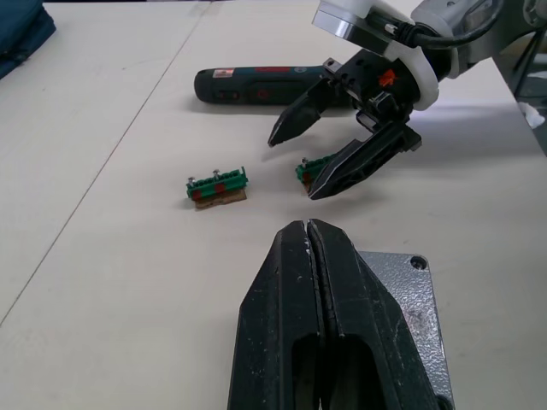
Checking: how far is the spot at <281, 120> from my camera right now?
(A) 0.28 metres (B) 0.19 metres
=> (A)
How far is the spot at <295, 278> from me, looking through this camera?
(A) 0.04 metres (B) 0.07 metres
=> (B)
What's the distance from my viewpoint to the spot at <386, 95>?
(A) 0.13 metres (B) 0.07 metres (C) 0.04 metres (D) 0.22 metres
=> (D)
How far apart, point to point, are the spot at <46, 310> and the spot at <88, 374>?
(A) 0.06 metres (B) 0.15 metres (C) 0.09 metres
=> (A)
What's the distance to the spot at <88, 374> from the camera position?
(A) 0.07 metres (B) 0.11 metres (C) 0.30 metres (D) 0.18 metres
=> (D)
